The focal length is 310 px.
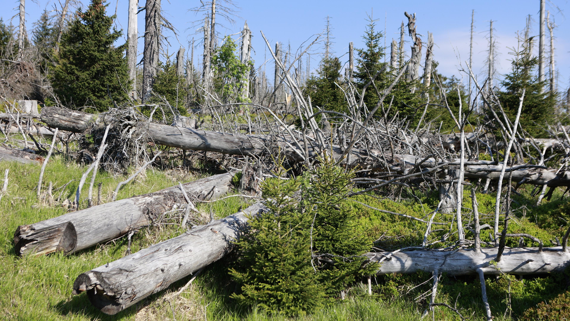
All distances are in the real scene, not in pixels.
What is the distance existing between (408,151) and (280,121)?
393cm

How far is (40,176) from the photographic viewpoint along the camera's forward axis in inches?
178

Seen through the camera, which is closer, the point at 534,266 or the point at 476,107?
the point at 534,266

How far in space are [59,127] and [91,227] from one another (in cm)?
426

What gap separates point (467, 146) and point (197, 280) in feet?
16.3

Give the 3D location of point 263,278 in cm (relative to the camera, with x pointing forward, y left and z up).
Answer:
(321, 22, -121)

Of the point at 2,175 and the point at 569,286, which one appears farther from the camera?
the point at 2,175

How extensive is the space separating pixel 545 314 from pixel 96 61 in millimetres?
14150

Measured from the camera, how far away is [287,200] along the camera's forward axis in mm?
3594

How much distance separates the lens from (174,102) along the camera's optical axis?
47.6 feet

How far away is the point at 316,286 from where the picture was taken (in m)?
3.26

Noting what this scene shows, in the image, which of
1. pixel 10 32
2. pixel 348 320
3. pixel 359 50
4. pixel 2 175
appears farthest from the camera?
pixel 10 32

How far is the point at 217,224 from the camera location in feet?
13.0

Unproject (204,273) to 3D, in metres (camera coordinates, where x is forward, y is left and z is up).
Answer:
(3.93, 1.00, -1.41)

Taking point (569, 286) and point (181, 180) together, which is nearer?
point (569, 286)

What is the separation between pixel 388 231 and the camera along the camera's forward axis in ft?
15.8

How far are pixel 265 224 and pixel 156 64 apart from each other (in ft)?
41.4

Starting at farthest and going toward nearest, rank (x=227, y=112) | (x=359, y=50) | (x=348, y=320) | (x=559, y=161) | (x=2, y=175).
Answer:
1. (x=359, y=50)
2. (x=227, y=112)
3. (x=559, y=161)
4. (x=2, y=175)
5. (x=348, y=320)

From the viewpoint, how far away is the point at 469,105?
459 cm

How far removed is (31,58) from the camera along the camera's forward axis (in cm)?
2041

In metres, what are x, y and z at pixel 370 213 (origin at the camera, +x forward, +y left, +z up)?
(5.57, -1.52, -0.94)

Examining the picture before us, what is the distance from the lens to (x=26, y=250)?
11.2ft

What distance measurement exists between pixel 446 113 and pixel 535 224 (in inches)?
411
